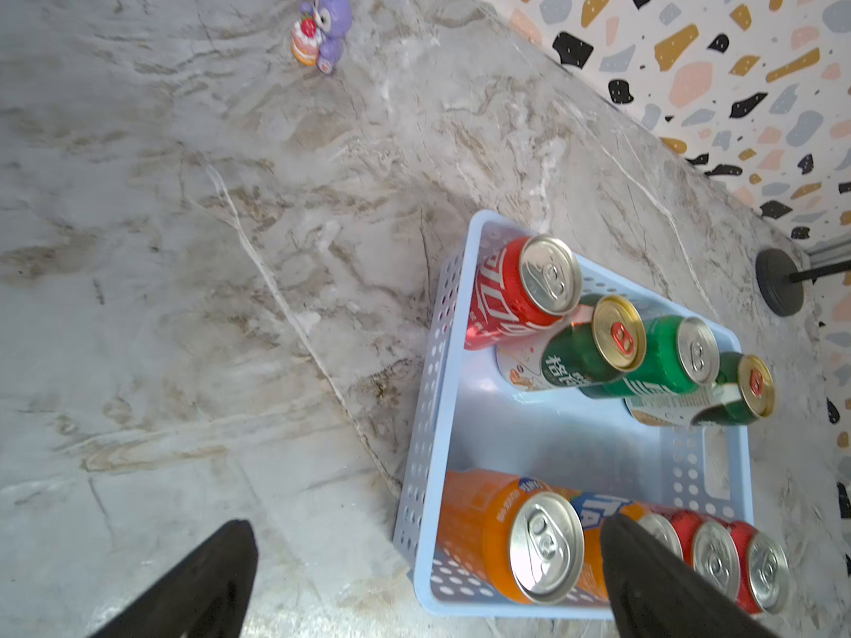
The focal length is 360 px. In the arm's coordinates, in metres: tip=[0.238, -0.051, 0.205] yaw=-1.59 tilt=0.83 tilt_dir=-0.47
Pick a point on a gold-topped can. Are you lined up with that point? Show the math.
Gold-topped can: pixel (739, 400)
Going straight down, the gripper lands at: (315, 469)
Gap right in the image ≈ 0.332 m
Gap up in the image ≈ 0.049 m
Image right, in the arm's axes = (cos(yaw), sin(yaw)) = (cos(-1.59), sin(-1.59)) = (-0.019, -1.000)
Image up, in the arm's axes = (-sin(yaw), cos(yaw)) = (1.000, -0.019)
Move = gap right * image right + gap up * image up = 0.332 * (-0.019, -1.000) + 0.049 * (1.000, -0.019) = (0.043, -0.333) m
Target = tip + move = (0.238, -0.051) + (0.043, -0.333) = (0.281, -0.384) m
Length of the move = sqrt(0.043^2 + (-0.333)^2) = 0.336 m
Lined up (within 0.02 m)? 0.336 >= 0.02, so no
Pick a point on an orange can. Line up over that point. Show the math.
Orange can: pixel (509, 532)
Going straight down, the gripper lands at: (315, 469)
Gap right in the image ≈ 0.089 m
Gap up in the image ≈ -0.025 m
Image right, in the arm's axes = (cos(yaw), sin(yaw)) = (cos(-1.59), sin(-1.59)) = (-0.019, -1.000)
Image up, in the arm's axes = (-sin(yaw), cos(yaw)) = (1.000, -0.019)
Move = gap right * image right + gap up * image up = 0.089 * (-0.019, -1.000) + (-0.025) * (1.000, -0.019) = (-0.027, -0.089) m
Target = tip + move = (0.238, -0.051) + (-0.027, -0.089) = (0.211, -0.140) m
Length of the move = sqrt((-0.027)^2 + (-0.089)^2) = 0.093 m
Lined up to begin with (within 0.02 m)? 0.093 >= 0.02, so no
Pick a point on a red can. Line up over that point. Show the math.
Red can: pixel (526, 288)
Going straight down, the gripper lands at: (315, 469)
Gap right in the image ≈ 0.106 m
Gap up in the image ≈ 0.108 m
Image right, in the arm's axes = (cos(yaw), sin(yaw)) = (cos(-1.59), sin(-1.59)) = (-0.019, -1.000)
Image up, in the arm's axes = (-sin(yaw), cos(yaw)) = (1.000, -0.019)
Move = gap right * image right + gap up * image up = 0.106 * (-0.019, -1.000) + 0.108 * (1.000, -0.019) = (0.106, -0.108) m
Target = tip + move = (0.238, -0.051) + (0.106, -0.108) = (0.344, -0.159) m
Length of the move = sqrt(0.106^2 + (-0.108)^2) = 0.151 m
Lined up to begin with (within 0.02 m)? 0.151 >= 0.02, so no
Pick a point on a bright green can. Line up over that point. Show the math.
Bright green can: pixel (679, 366)
Going straight down, the gripper lands at: (315, 469)
Gap right in the image ≈ 0.256 m
Gap up in the image ≈ 0.071 m
Image right, in the arm's axes = (cos(yaw), sin(yaw)) = (cos(-1.59), sin(-1.59)) = (-0.019, -1.000)
Image up, in the arm's axes = (-sin(yaw), cos(yaw)) = (1.000, -0.019)
Move = gap right * image right + gap up * image up = 0.256 * (-0.019, -1.000) + 0.071 * (1.000, -0.019) = (0.066, -0.257) m
Target = tip + move = (0.238, -0.051) + (0.066, -0.257) = (0.304, -0.308) m
Length of the move = sqrt(0.066^2 + (-0.257)^2) = 0.265 m
Lined up to begin with (within 0.02 m)? 0.265 >= 0.02, so no
